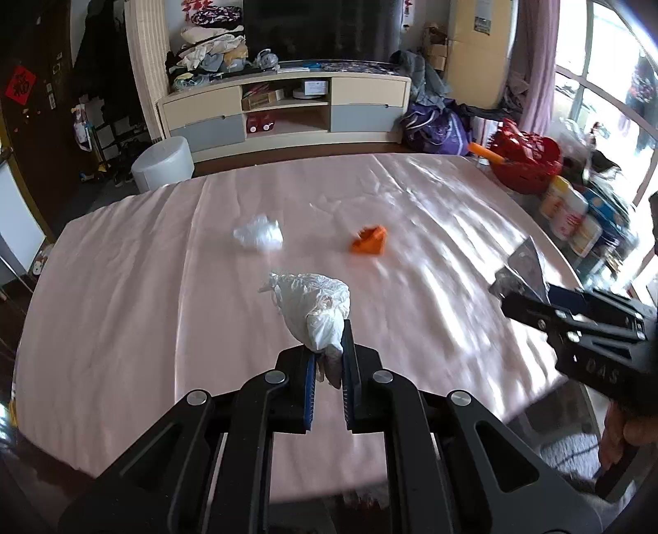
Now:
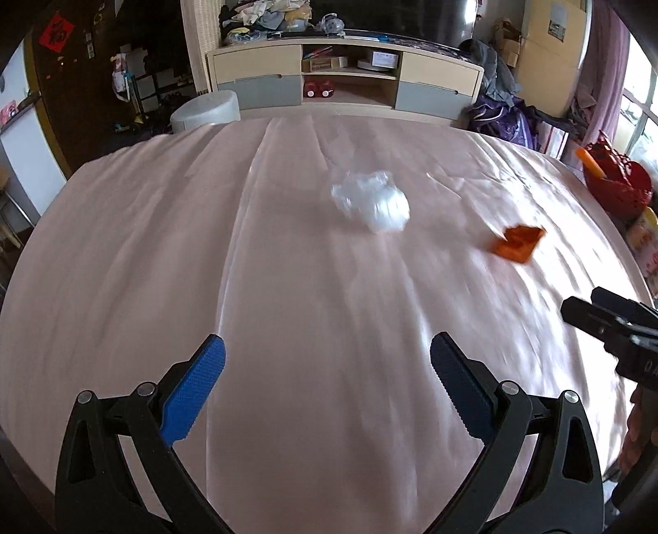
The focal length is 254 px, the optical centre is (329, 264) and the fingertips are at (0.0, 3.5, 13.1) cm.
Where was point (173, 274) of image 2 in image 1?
[152, 299]
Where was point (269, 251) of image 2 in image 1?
[204, 274]
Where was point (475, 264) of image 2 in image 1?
[332, 263]
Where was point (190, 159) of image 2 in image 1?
[153, 218]
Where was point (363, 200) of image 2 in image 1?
[250, 236]
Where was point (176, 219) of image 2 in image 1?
[150, 263]
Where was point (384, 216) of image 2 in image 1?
[263, 244]
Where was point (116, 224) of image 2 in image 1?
[109, 269]
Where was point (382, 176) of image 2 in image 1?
[263, 217]
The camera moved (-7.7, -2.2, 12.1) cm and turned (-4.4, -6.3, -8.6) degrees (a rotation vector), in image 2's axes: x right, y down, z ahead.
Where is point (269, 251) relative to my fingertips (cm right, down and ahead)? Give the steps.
Match in image 1: (204, 274)
Lens distortion: too large to triangulate
Depth by eye ≈ 17.8 cm
Right of the camera = (x − centre x) × depth / focal length = (269 − 329) × 17.8 / 254 = -4.2 cm
Down from the camera = (y − centre y) × depth / focal length = (251 − 264) × 17.8 / 254 = -0.9 cm
Offset = (right, down, depth) − fingertips = (-4.2, -0.9, 17.8) − (0.0, 3.5, 13.1) = (-4.2, -4.4, 4.7) cm
Between the fingers? no
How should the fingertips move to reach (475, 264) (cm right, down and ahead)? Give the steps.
Match in image 1: (332, 263)
Lens distortion: too large to triangulate
Depth by eye ≈ 17.9 cm
Right of the camera ≈ 11.7 cm
Down from the camera ≈ 0.0 cm
Offset = (right, down, depth) − fingertips = (11.7, 0.0, 17.9) − (0.0, 3.5, 13.1) = (11.7, -3.5, 4.8) cm
Between the fingers? no
